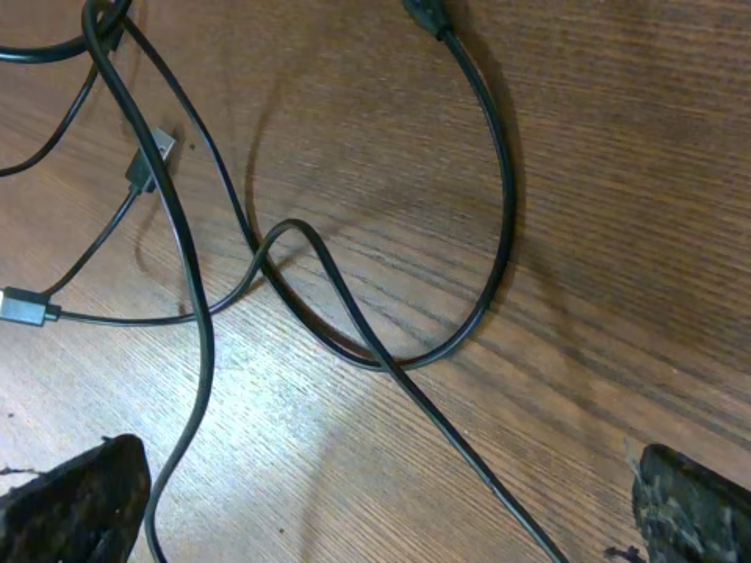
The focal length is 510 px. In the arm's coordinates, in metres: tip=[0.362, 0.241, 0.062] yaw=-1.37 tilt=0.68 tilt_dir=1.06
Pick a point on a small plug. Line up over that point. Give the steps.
Small plug: at (10, 304)
Spot straight below the gripper: (518, 393)
Gap right in the image ≈ -0.206 m
Gap up in the image ≈ 0.022 m
Image right, in the arm's axes = (cos(yaw), sin(yaw)) = (cos(-1.37), sin(-1.37)) = (0.199, -0.980)
Image up, in the arm's axes = (-sin(yaw), cos(yaw)) = (0.980, 0.199)
Move = gap right × image right + gap up × image up = -0.206 × (0.199, -0.980) + 0.022 × (0.980, 0.199) = (-0.019, 0.206) m
New position = tip + move = (0.362, 0.241) + (-0.019, 0.206) = (0.343, 0.447) m
Length of the move = √((-0.019)² + 0.206²) = 0.207 m
Lined up already (within 0.02 m)? 0.207 ≥ 0.02, so no
